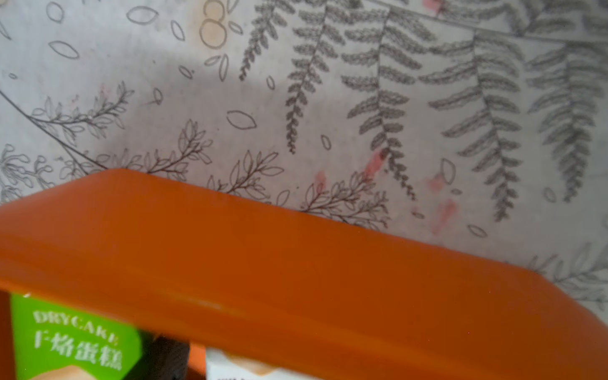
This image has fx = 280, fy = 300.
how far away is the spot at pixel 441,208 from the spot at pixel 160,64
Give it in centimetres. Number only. 10.5
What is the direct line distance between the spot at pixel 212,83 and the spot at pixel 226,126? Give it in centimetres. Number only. 1.4
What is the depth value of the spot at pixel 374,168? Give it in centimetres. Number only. 9.8
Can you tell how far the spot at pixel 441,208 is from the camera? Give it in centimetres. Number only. 10.1
